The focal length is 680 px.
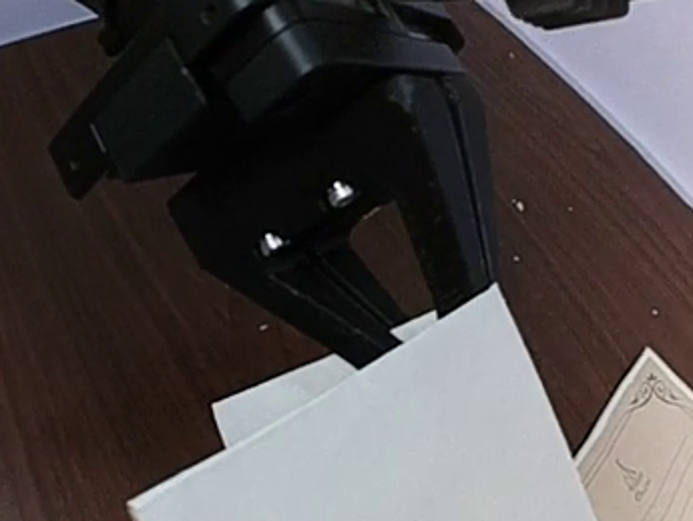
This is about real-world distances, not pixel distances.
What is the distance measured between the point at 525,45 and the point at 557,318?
13.61 inches

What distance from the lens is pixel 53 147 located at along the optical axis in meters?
0.131

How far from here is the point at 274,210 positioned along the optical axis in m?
0.144

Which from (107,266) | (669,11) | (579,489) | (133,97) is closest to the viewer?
(133,97)

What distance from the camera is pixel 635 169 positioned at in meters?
0.601

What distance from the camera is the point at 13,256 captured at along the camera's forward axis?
0.422 metres

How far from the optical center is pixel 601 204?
1.840 ft

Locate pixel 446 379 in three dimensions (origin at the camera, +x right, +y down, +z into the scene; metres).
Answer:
(0.019, 0.022, 0.123)

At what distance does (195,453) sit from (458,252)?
0.928ft

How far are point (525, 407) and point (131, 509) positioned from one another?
0.085 meters

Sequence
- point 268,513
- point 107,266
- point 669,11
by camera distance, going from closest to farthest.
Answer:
point 268,513
point 107,266
point 669,11

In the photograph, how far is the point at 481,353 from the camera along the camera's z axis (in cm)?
13.2

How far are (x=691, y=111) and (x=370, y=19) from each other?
56.3 cm

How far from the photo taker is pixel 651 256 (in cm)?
53.7

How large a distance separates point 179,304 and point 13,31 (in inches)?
14.59

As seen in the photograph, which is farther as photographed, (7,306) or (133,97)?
(7,306)

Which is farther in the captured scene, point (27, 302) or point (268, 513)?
point (27, 302)

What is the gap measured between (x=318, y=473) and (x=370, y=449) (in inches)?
0.44

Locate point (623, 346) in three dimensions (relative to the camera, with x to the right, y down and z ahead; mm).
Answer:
(206, 63, 476)

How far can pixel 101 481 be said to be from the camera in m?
0.349

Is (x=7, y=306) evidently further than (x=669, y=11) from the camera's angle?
No

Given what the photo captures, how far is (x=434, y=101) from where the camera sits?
132mm

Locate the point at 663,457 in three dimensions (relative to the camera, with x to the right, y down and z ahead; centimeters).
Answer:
(22.1, 13.3, 42.4)
